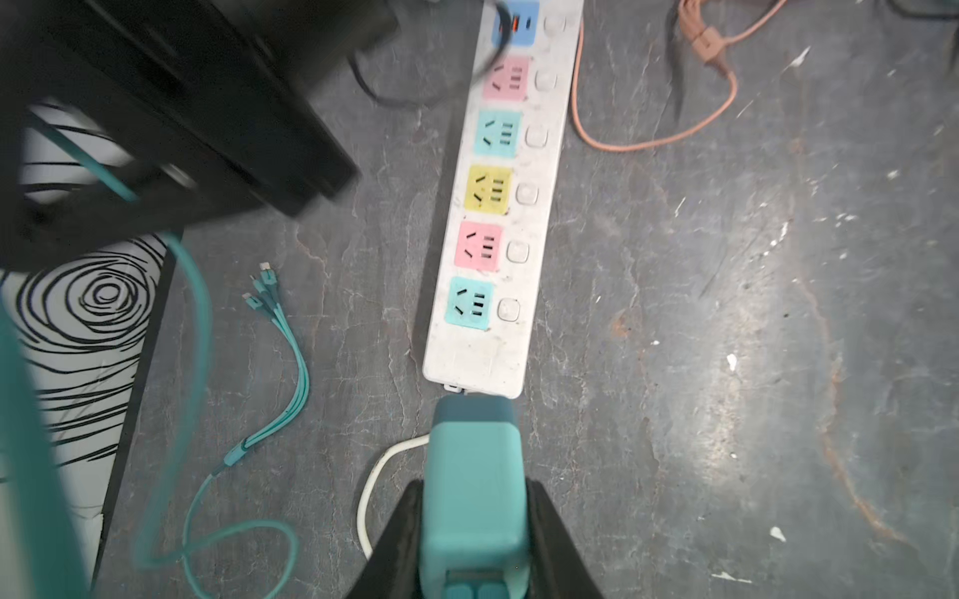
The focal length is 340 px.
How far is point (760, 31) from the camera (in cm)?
26.1
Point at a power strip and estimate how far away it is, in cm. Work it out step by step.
Location: (504, 181)
Endpoints: (453, 184), (551, 200)
Span in pixels = sqrt((551 - 453)^2 + (200 - 184)^2) = 99 px
True span ≈ 7.7 cm
Depth = focal length * true span / span in pixels = 340 * 7.7 / 99 = 26.4 cm
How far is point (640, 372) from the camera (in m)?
0.262
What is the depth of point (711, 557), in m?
0.246
